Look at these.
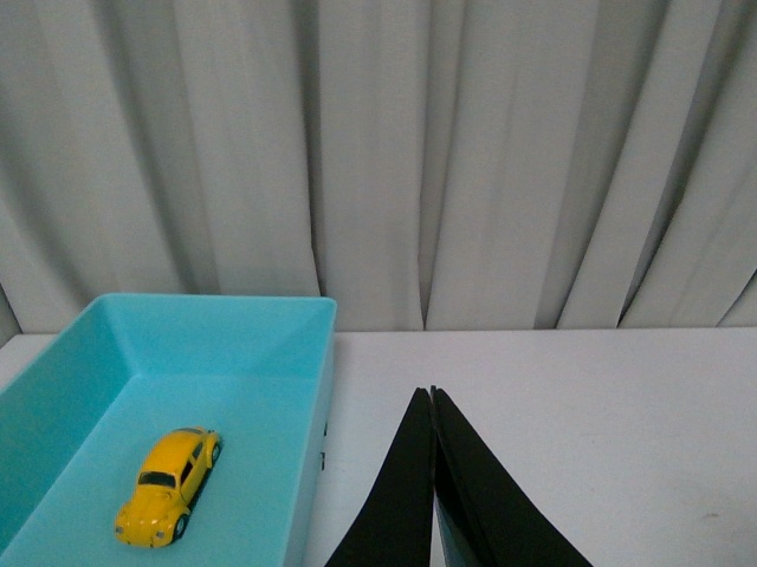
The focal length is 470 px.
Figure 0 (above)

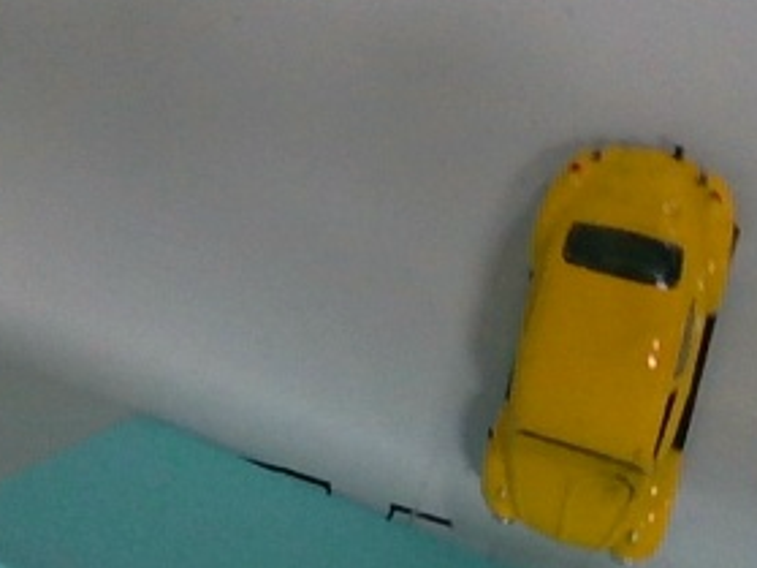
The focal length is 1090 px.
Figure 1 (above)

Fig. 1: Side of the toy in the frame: right.
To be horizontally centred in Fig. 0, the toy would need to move right.
